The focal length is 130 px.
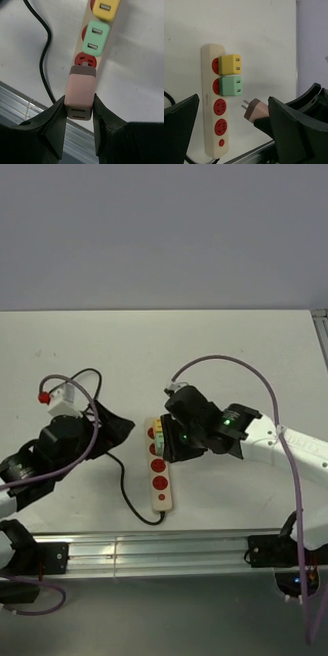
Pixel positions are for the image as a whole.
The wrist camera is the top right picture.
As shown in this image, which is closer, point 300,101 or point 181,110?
point 181,110

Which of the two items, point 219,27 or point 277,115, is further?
point 219,27

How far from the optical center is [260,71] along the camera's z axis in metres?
0.458

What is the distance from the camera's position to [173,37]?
24.7 centimetres

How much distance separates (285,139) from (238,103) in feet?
0.933

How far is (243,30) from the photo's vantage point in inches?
15.62

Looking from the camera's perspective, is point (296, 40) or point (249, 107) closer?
point (249, 107)

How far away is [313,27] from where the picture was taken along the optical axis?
2.357 feet

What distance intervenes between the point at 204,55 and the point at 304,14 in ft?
2.291

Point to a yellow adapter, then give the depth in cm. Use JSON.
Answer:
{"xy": [229, 64], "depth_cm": 26.5}

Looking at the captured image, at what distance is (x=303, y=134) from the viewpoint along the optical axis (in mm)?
71

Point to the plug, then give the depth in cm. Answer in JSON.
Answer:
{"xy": [255, 108], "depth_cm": 23.7}

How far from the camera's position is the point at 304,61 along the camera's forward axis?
74.5 cm

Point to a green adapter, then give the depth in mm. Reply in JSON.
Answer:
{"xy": [231, 86], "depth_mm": 266}

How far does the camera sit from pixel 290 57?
0.639 metres

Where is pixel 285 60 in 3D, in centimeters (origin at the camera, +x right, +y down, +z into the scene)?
(17.5, -9.6, 60.1)

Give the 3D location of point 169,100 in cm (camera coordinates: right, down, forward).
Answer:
(-14.1, 3.4, 23.7)

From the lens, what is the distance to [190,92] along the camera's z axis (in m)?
0.271

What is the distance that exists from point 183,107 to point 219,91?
0.177 m

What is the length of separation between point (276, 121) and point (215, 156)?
222 millimetres

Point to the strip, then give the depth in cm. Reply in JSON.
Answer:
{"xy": [208, 102], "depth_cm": 27.9}
